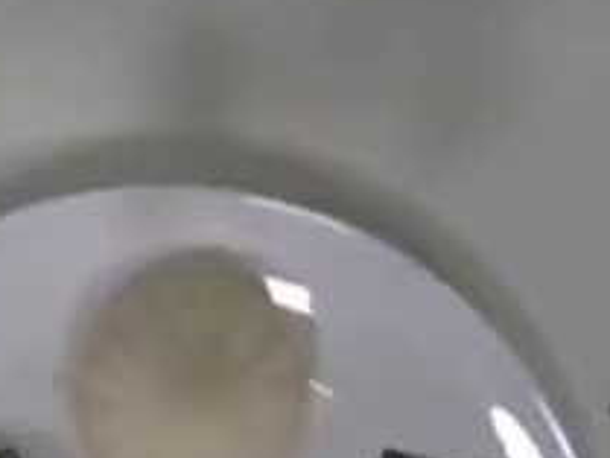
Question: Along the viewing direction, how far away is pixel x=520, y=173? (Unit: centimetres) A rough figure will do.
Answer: 37 cm

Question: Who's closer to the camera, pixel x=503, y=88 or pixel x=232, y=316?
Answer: Pixel x=232, y=316

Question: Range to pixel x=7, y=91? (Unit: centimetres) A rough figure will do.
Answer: 32 cm

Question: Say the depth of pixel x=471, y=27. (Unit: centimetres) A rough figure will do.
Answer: 37 cm

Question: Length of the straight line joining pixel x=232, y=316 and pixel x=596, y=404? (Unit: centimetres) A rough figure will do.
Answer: 14 cm

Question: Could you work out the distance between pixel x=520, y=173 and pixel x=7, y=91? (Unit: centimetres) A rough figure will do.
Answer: 19 cm

